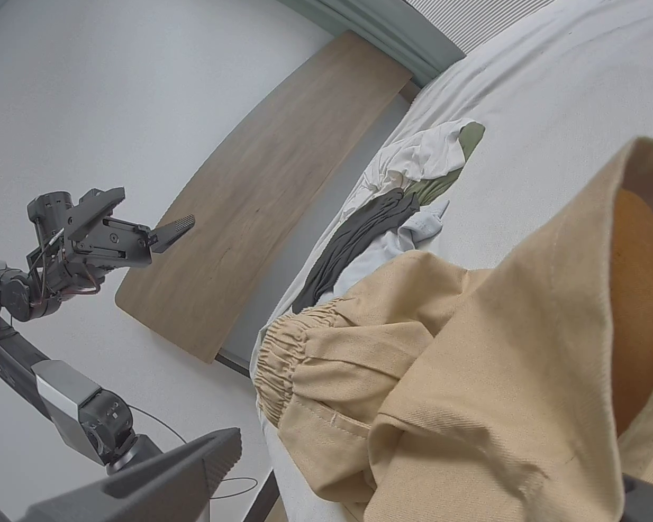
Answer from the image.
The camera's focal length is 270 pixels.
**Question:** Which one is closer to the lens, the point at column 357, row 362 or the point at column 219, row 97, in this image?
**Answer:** The point at column 357, row 362

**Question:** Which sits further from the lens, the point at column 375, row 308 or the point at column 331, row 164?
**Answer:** The point at column 331, row 164

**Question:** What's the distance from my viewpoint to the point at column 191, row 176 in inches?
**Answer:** 37.5 in

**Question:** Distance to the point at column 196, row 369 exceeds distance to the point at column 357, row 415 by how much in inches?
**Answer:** 30.7 in

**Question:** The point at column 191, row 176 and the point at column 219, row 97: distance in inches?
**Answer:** 13.9 in

